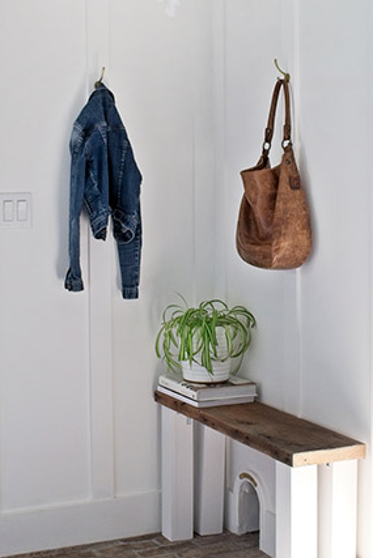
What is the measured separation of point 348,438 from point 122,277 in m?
0.91

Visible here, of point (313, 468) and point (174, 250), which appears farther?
point (174, 250)

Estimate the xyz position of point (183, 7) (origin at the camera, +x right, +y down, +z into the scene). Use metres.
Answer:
(-0.01, -0.90, 3.45)

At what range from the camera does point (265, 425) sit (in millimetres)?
3032

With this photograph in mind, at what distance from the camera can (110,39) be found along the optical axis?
3.34 metres

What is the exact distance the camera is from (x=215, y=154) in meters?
3.55

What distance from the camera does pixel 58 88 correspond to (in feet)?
10.8

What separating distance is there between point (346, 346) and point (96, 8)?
132 cm

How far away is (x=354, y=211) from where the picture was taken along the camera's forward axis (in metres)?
2.86

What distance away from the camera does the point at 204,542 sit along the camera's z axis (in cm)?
344

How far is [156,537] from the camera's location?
3496mm

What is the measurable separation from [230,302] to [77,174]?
0.68 meters

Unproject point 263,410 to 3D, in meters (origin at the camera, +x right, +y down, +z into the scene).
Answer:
(0.23, 0.39, 3.22)

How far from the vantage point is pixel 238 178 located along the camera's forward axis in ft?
11.3

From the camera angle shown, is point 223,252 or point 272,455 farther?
point 223,252

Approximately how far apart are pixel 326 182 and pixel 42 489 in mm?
1302

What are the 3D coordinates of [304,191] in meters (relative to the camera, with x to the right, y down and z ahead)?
(0.34, -0.25, 3.06)

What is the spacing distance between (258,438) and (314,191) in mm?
703

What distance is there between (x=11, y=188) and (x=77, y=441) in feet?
2.70

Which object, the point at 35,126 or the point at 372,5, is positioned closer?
the point at 372,5

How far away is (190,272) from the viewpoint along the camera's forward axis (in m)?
3.55
